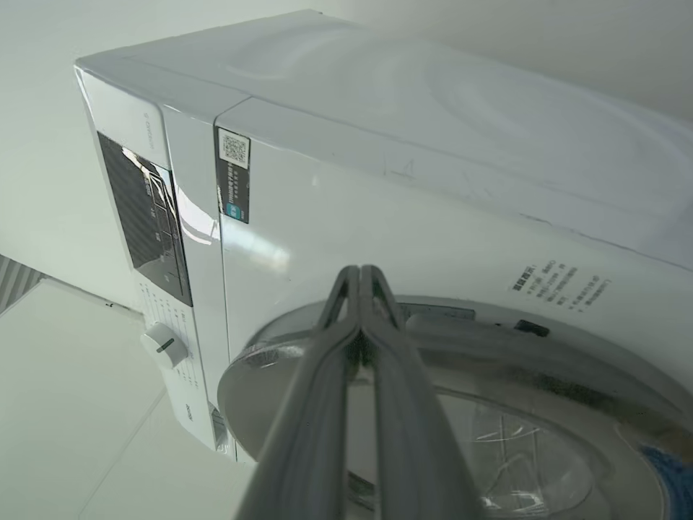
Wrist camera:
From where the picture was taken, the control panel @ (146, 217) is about 11.6 inches away.
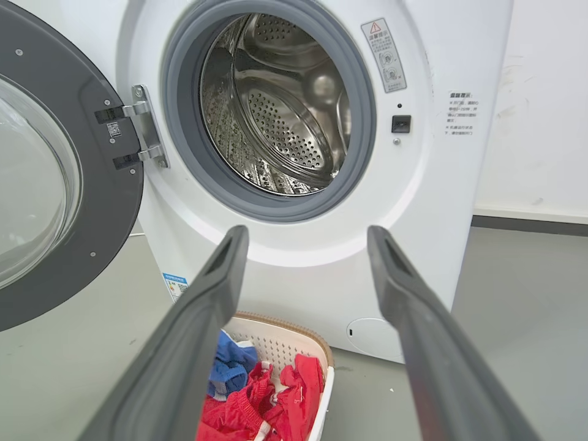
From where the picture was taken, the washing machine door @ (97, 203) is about 19.0 inches away.
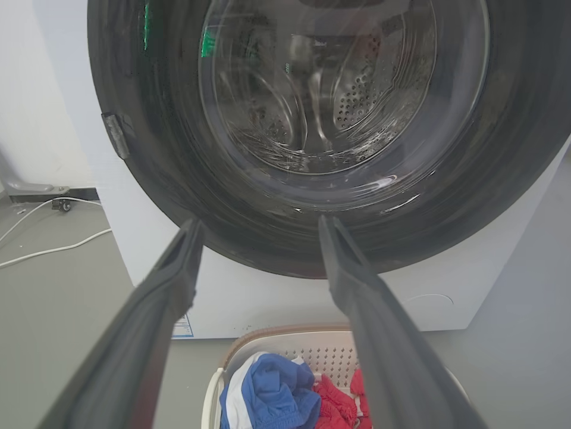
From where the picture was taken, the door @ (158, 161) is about 12.4 inches away.
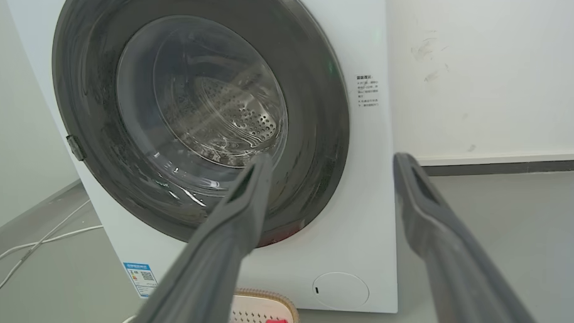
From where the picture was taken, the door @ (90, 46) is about 19.4 inches away.
